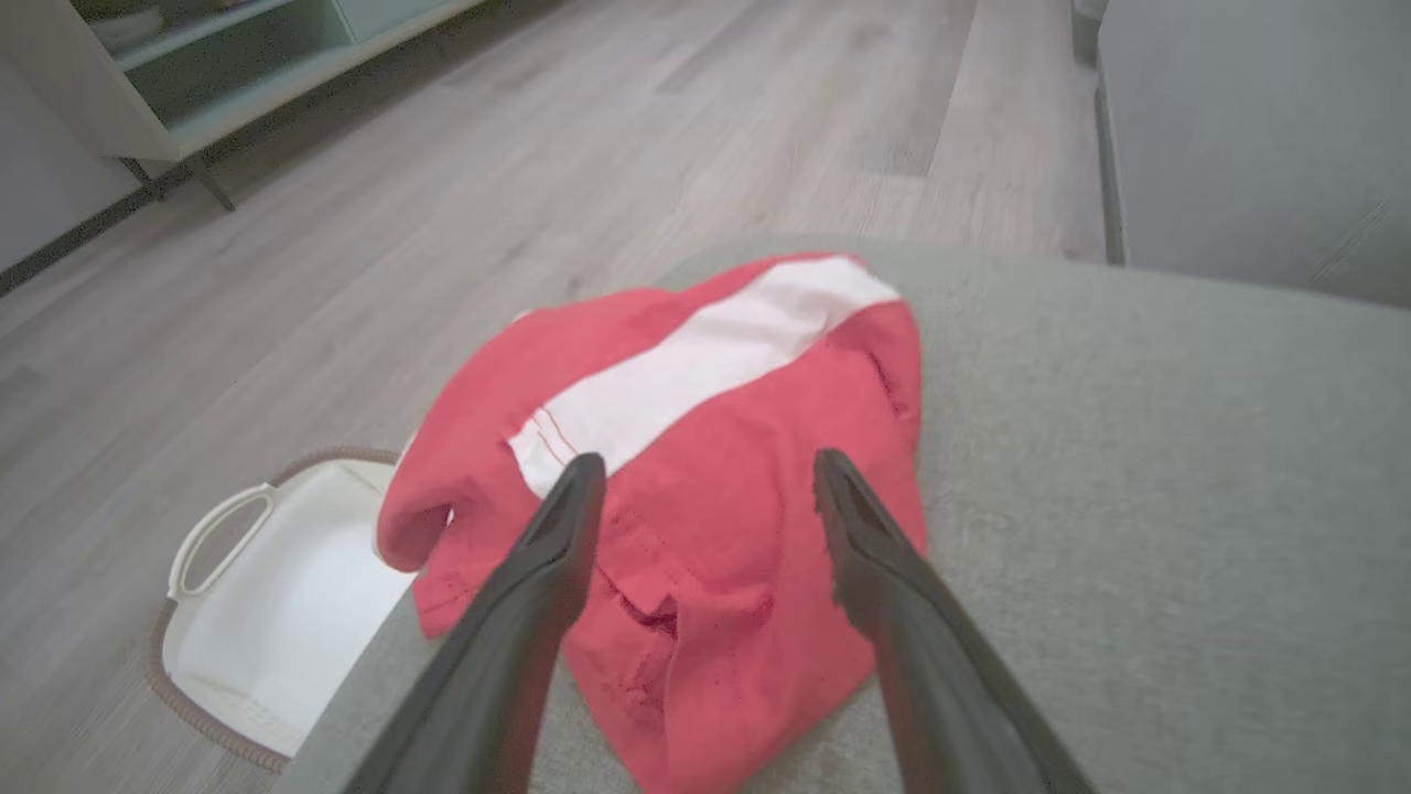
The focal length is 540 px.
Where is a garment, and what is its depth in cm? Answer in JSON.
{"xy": [706, 529], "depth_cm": 15.8}
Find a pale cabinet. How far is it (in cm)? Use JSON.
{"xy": [254, 66], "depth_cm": 131.9}
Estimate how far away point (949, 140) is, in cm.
108.6
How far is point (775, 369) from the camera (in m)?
0.195
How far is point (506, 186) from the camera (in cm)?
119.7
